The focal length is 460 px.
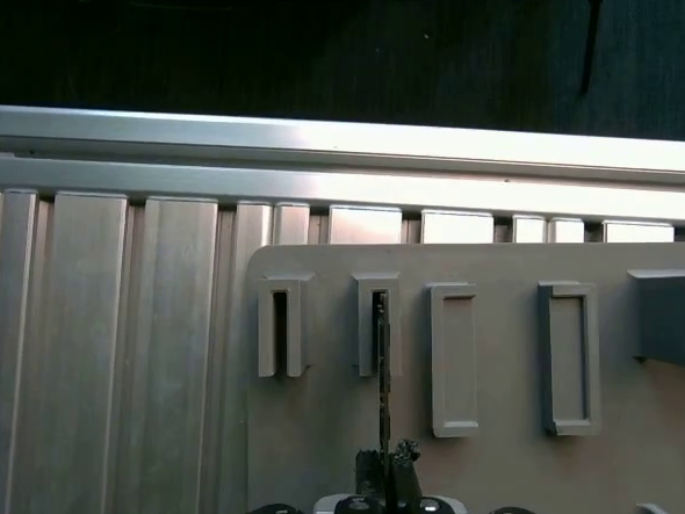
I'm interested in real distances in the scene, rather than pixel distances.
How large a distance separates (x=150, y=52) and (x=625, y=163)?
3.522 ft

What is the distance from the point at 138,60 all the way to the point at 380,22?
1.776 feet

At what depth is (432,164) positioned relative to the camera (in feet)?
0.649

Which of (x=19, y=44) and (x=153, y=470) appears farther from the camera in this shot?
(x=19, y=44)

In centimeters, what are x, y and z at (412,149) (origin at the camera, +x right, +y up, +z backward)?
(3.0, 4.6, -19.7)

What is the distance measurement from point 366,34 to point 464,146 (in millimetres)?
938

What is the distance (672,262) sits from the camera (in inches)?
7.50

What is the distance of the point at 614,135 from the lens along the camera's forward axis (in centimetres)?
101.5

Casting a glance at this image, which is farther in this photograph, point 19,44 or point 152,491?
point 19,44

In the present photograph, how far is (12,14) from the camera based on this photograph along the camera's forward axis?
1037mm

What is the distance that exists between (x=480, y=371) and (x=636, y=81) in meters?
1.127

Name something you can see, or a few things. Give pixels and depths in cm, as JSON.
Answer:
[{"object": "grey slot holder", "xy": [377, 319], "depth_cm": 17.1}]

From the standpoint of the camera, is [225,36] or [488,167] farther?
[225,36]

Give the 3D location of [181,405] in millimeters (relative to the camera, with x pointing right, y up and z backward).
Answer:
(-67, -62, -191)

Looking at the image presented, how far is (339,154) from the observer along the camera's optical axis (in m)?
0.197

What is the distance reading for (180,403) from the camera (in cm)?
19.1

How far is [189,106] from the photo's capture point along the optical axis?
101.5cm

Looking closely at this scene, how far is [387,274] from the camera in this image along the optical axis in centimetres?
18.8
